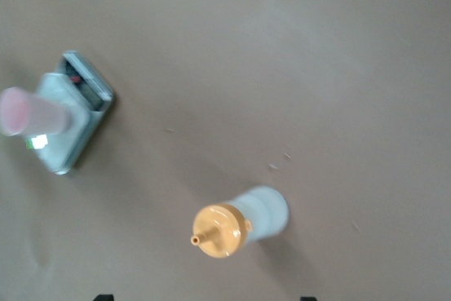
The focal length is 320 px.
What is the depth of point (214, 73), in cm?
48.3
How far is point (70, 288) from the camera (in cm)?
65.4
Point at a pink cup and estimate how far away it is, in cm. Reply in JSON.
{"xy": [24, 113], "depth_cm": 50.3}
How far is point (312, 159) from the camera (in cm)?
42.5
